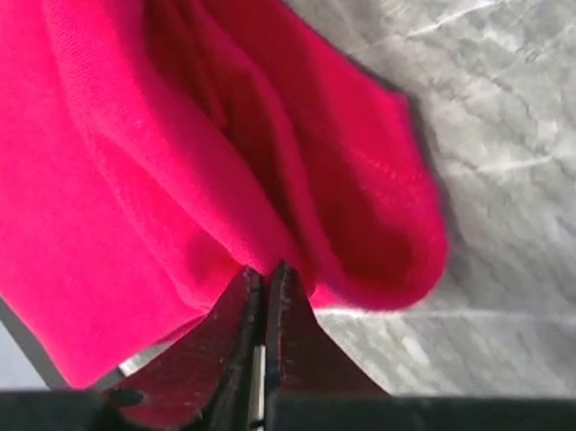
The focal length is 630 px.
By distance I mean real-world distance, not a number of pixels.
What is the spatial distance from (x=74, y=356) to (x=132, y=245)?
0.083 metres

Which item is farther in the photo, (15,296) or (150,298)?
(15,296)

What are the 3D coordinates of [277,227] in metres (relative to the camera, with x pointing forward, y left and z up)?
(0.148, 0.002, -0.003)

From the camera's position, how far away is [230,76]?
0.160 m

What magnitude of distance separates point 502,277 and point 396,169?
37 millimetres

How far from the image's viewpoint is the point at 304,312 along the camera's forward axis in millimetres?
113

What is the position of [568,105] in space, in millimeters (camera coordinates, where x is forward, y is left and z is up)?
(124, -56, 22)

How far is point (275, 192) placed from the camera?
0.523 feet

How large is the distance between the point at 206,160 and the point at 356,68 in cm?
4.3

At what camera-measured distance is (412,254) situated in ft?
0.509

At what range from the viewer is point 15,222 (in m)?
0.252

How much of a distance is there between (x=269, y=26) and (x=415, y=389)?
0.378 ft

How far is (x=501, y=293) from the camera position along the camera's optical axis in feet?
0.511

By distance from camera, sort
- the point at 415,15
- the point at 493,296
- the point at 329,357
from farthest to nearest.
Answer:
the point at 493,296, the point at 415,15, the point at 329,357

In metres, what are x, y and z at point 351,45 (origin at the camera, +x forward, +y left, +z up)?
(0.152, -0.015, 0.041)

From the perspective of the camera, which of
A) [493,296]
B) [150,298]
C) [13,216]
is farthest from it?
[13,216]

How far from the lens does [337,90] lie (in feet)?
0.501

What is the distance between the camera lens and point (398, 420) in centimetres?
3.3

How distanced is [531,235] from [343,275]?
0.045 metres

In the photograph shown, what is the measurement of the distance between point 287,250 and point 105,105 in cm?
5.3

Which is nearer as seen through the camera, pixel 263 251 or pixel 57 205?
pixel 263 251

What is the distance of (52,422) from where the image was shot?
33 mm
